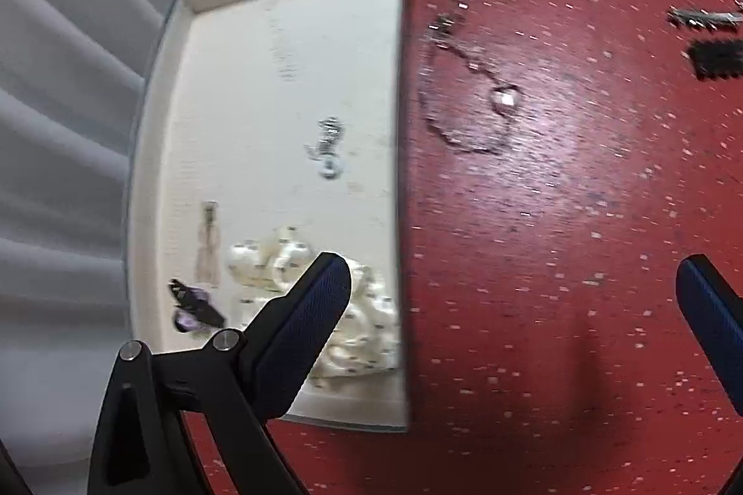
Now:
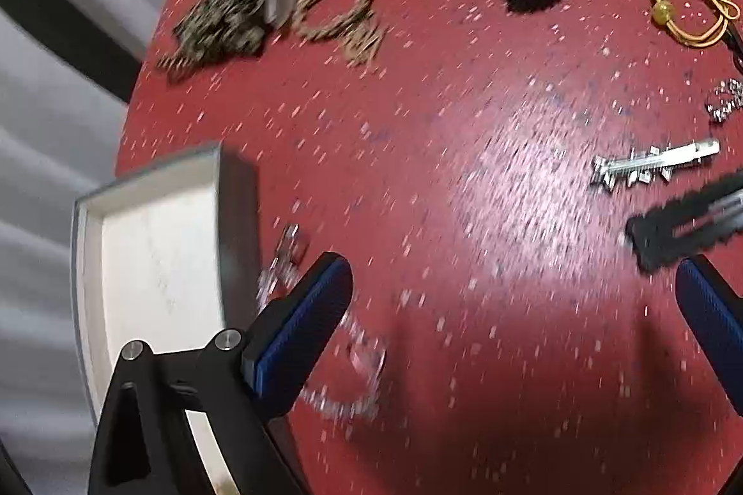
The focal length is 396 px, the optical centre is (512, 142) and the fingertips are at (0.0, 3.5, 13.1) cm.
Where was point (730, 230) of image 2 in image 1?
out of view
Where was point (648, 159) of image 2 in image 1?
[701, 15]
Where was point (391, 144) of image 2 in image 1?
out of view
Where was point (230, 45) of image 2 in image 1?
out of view
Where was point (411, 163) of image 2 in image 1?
out of view
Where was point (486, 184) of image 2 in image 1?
[603, 4]
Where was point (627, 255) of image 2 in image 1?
[689, 63]
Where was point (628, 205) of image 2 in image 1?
[689, 36]
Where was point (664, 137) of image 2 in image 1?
[711, 8]
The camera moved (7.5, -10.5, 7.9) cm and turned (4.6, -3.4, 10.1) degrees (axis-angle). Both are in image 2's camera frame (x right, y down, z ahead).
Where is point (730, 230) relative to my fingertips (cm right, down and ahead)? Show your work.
Same point in image 1: out of view, so can't triangulate
Depth by eye ~ 15.8 cm
Right of the camera ~ 10.0 cm
Down from the camera ~ 4.0 cm
Offset = (right, down, depth) - fingertips = (10.0, 4.0, 15.8) - (0.0, 3.5, 13.1) = (10.0, 0.5, 2.7) cm
Would the fingertips close on that exact spot? no
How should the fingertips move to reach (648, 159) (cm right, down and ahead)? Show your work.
Same point in image 1: (701, 15)
Lens distortion: too large to triangulate
Depth by eye ~ 17.3 cm
Right of the camera ~ 6.2 cm
Down from the camera ~ 0.8 cm
Offset = (right, down, depth) - fingertips = (6.2, 0.8, 17.3) - (0.0, 3.5, 13.1) = (6.2, -2.7, 4.2) cm
Would the fingertips close on that exact spot? no
